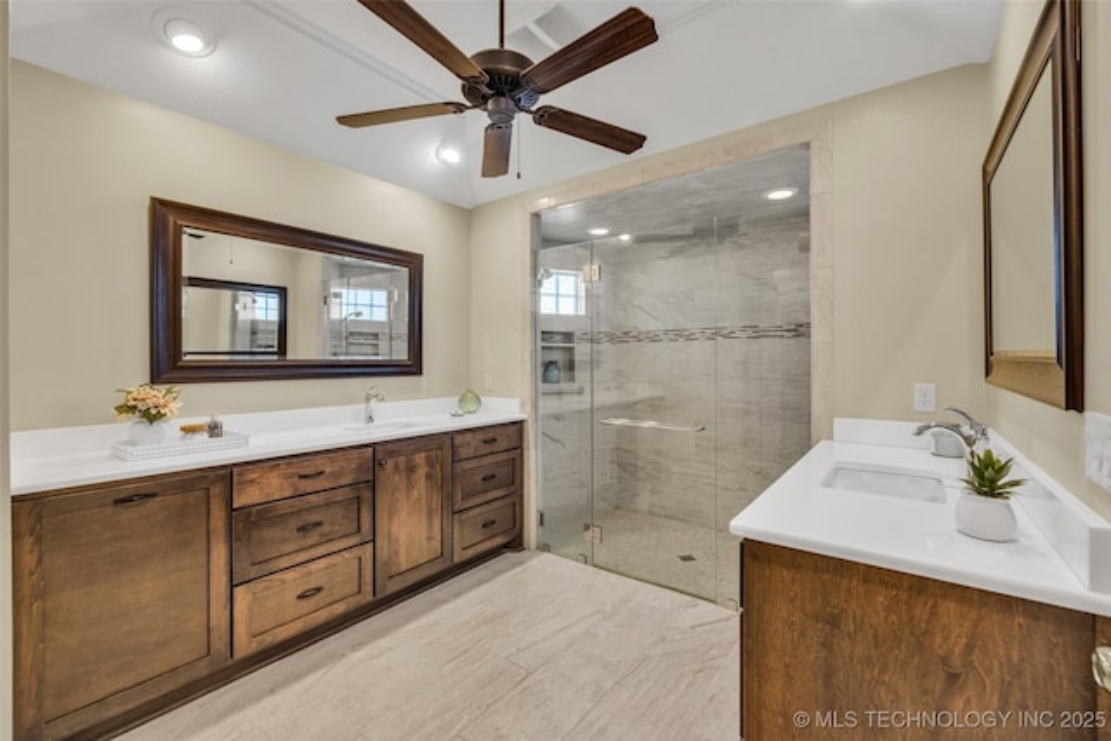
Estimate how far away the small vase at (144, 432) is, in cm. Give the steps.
Edge pixels: (127, 432), (167, 432)
Actual size ≈ 16.2 cm
Size in pixels = 167 - 127 = 40 px
Focal length ≈ 500 px
Depth = focal length · actual size / size in pixels = 500 · 16.2 / 40 = 202.5 cm
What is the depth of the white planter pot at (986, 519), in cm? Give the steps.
Edge pixels: (954, 515), (1016, 516)
Actual size ≈ 13.4 cm
Size in pixels = √((1016 - 954)² + (516 - 515)²) = 62 px
Depth = focal length · actual size / size in pixels = 500 · 13.4 / 62 = 108.1 cm
